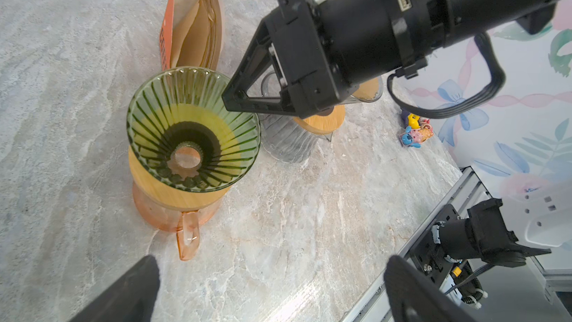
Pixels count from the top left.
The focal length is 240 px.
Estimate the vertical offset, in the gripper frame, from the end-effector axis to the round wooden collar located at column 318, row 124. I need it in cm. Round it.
Down: 4 centimetres
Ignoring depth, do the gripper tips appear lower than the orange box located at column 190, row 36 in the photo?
Yes
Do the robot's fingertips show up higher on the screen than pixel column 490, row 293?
Yes
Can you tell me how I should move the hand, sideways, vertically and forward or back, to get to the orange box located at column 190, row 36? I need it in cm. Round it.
Left: 12 centimetres / up: 5 centimetres / forward: 30 centimetres
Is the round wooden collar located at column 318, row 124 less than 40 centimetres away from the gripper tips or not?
Yes
